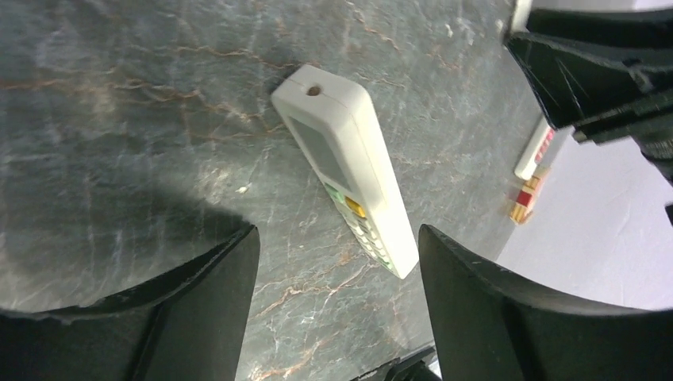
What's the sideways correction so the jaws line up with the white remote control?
0.4 centimeters to the left, roughly.
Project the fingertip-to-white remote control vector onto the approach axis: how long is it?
The white remote control is 1.4 centimeters ahead.
